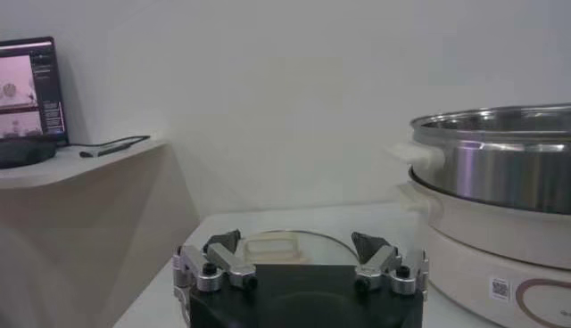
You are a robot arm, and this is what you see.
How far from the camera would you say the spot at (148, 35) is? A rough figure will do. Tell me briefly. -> I'd say 661 millimetres.
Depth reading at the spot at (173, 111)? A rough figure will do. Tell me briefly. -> The spot at (173, 111) sits about 694 millimetres away.
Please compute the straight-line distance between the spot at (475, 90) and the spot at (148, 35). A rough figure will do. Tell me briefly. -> roughly 740 millimetres
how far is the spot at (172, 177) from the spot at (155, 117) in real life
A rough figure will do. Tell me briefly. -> My estimate is 152 millimetres.
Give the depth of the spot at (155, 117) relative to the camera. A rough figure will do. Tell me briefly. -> Somewhere near 699 millimetres.
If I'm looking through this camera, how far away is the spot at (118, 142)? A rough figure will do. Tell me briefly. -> I'd say 636 millimetres.
